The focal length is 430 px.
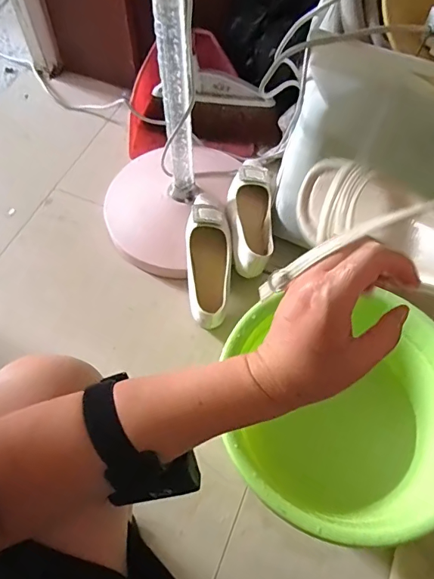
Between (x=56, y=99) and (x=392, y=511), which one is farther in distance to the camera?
(x=56, y=99)

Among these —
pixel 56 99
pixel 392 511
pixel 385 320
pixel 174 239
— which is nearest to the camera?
pixel 385 320

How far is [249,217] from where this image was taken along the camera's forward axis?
2.691 ft

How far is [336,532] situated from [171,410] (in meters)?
0.345

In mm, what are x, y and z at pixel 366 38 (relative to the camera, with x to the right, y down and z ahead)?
(181, -305, 523)

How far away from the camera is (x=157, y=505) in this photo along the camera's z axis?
0.641 metres

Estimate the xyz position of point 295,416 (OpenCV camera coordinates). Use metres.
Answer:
(0.150, 0.243, 0.826)

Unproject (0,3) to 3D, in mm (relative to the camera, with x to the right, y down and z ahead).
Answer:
(-662, -875, 1318)

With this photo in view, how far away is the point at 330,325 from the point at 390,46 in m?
0.421

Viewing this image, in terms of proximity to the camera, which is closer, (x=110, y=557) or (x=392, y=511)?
(x=110, y=557)

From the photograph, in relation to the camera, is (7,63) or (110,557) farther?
(7,63)

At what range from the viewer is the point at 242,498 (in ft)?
2.146

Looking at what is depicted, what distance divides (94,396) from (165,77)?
0.518 meters

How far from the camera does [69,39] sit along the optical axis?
1069 millimetres

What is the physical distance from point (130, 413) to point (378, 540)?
0.386 metres

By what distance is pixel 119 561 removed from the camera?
1.154ft

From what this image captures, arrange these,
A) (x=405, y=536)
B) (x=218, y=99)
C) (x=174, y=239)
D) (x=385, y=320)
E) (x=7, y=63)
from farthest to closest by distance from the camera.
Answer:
(x=7, y=63) > (x=218, y=99) > (x=174, y=239) > (x=405, y=536) > (x=385, y=320)

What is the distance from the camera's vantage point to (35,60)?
109.4 centimetres

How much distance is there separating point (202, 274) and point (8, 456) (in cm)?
51.6

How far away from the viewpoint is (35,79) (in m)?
1.095

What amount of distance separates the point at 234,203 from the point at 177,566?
2.021 feet

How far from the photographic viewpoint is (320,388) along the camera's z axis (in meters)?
0.281

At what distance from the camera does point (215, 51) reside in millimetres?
968
